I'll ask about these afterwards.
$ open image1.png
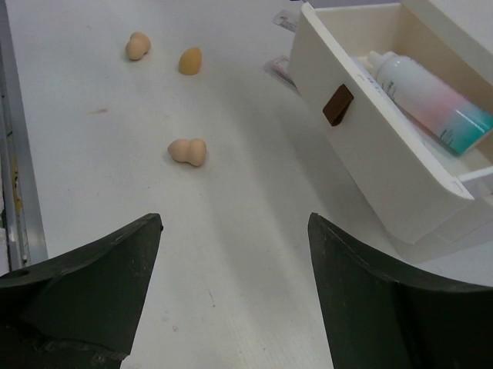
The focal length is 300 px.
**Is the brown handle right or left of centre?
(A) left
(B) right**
(B) right

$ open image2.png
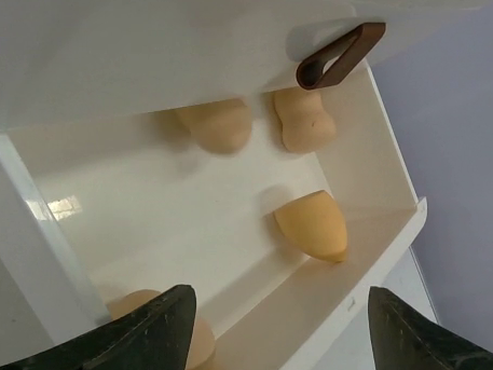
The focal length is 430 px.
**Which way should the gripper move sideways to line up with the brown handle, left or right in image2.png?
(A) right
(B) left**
(A) right

